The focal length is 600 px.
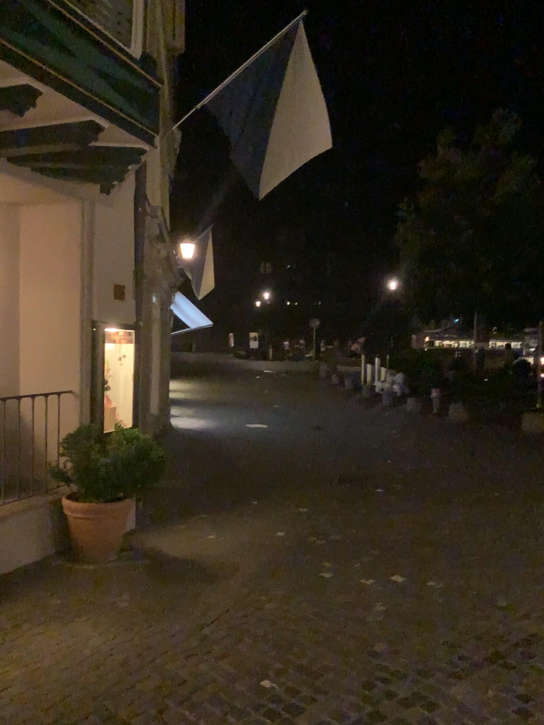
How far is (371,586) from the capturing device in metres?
4.30

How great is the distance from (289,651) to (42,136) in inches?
134

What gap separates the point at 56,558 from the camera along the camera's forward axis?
4668 mm

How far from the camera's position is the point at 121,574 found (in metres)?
4.38

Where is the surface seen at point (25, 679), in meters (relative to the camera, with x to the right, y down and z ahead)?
(-1.20, 1.60, 2.95)

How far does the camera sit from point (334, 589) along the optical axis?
167 inches

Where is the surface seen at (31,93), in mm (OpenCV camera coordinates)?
(-1339, -1459, 3365)

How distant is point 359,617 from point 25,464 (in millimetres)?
2788

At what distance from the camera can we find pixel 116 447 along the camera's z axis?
15.4 ft

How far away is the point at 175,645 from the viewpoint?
3.34 metres

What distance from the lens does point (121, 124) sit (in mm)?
3998

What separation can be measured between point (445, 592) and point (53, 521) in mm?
3039

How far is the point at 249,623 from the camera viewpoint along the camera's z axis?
12.0 ft

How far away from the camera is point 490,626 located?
373 cm

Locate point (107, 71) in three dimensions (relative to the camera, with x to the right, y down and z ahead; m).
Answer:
(-1.01, -1.76, 3.73)
